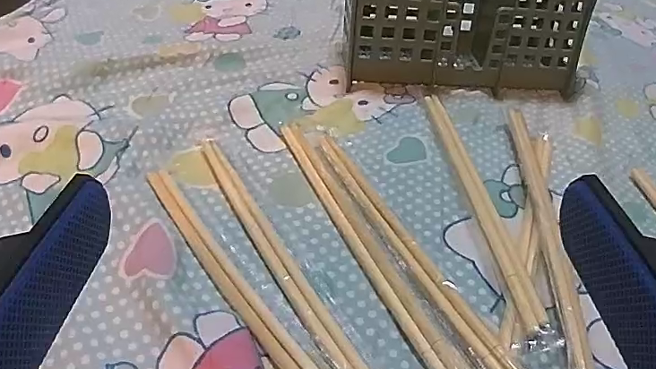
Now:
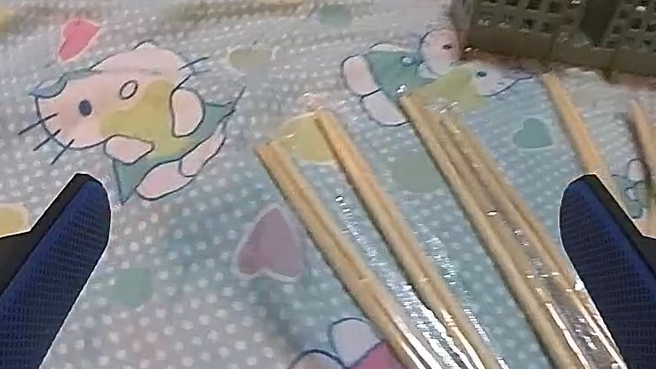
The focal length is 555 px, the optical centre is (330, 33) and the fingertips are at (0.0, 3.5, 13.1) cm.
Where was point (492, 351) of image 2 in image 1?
[350, 338]
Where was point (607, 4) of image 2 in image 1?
[488, 27]
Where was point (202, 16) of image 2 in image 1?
[109, 71]
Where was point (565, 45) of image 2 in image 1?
[446, 68]
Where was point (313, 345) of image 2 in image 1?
[179, 329]
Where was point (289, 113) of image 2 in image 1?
[179, 146]
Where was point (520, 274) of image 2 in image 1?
[382, 272]
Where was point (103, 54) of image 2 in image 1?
[24, 107]
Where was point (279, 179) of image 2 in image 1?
[164, 200]
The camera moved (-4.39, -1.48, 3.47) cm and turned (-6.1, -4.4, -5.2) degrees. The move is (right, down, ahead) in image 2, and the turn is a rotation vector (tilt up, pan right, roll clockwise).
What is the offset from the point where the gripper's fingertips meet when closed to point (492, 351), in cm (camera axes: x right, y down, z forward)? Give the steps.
Same point in image 1: (350, 338)
Lens distortion: too large to triangulate
Estimated depth ≈ 16.6 cm
Right of the camera ≈ 5.7 cm
Down from the camera ≈ 11.2 cm
Offset = (right, down, depth) − fingertips = (5.7, 11.2, 16.6) − (0.0, 3.5, 13.1) = (5.7, 7.7, 3.5) cm
Between the fingers? no
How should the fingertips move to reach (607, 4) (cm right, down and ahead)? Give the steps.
Same point in image 1: (488, 27)
Lens distortion: too large to triangulate
Estimated depth ≈ 32.5 cm
Right of the camera ≈ 17.8 cm
Down from the camera ≈ -1.9 cm
Offset = (right, down, depth) − fingertips = (17.8, -1.9, 32.5) − (0.0, 3.5, 13.1) = (17.8, -5.4, 19.4) cm
Between the fingers? no
